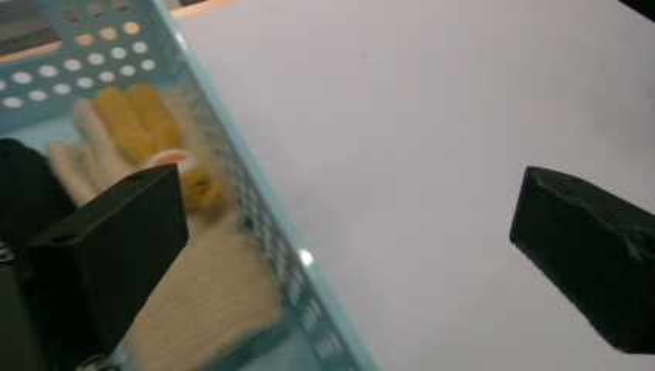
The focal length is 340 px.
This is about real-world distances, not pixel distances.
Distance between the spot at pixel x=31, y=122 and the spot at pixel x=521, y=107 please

Estimated: 15.8 inches.

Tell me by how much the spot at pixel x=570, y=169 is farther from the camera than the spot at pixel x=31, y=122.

Something like 1.6 inches.

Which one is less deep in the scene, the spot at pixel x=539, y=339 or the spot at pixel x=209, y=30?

the spot at pixel x=539, y=339

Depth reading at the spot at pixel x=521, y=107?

Around 12.3 inches.

